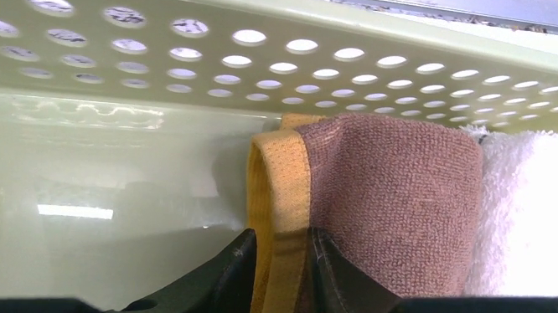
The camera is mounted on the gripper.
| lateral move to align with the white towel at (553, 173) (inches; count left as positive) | -4.1 |
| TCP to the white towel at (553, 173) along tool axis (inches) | 0.4 |
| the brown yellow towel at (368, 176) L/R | right |
